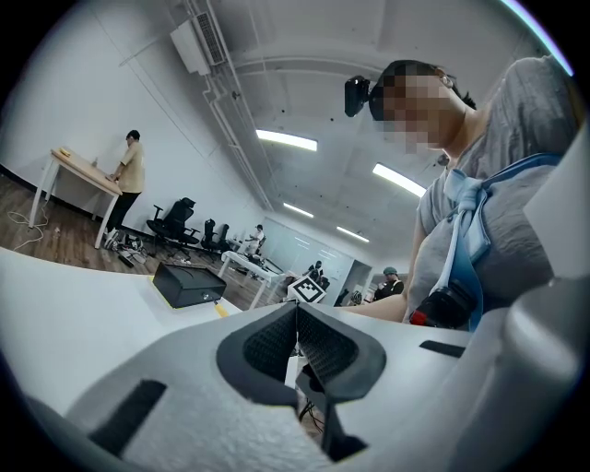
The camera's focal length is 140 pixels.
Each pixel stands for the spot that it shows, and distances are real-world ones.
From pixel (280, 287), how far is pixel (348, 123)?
4.95 m
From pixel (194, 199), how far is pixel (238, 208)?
1.77 m
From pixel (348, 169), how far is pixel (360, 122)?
1.27 m
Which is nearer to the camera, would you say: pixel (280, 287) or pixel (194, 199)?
pixel (194, 199)
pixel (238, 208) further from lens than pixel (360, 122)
yes
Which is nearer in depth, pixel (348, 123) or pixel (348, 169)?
pixel (348, 123)
